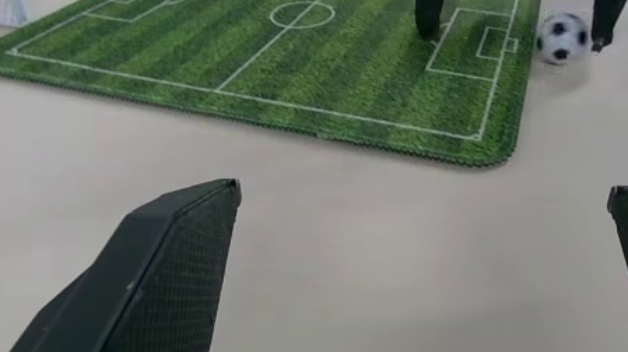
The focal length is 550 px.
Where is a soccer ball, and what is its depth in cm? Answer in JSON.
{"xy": [562, 39], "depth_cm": 24.7}
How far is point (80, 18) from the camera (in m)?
0.27
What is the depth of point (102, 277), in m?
0.07
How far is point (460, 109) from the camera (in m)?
0.22
